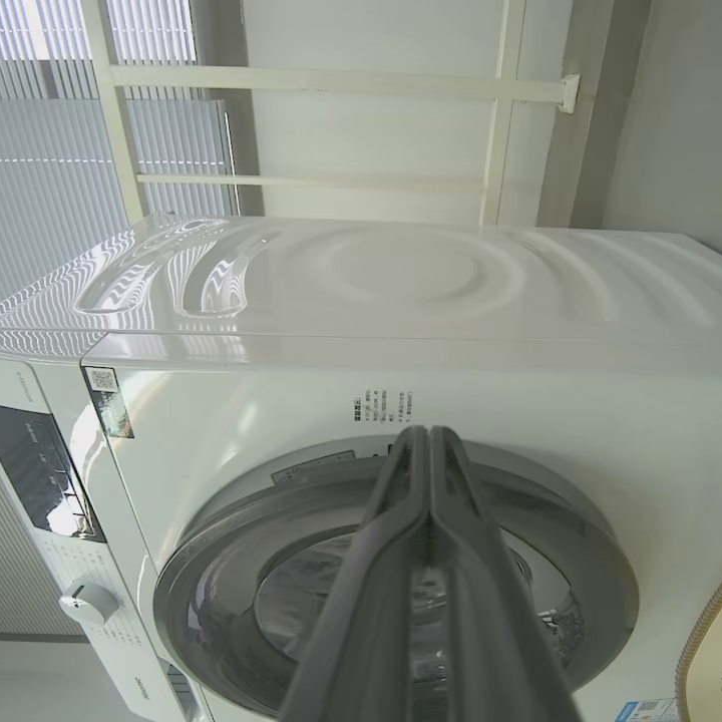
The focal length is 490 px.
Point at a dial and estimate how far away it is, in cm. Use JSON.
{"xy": [88, 604], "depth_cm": 45.6}
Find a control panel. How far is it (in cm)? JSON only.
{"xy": [34, 465], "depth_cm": 39.5}
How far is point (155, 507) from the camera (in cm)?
41.0
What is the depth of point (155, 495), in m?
0.404
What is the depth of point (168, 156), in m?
1.075
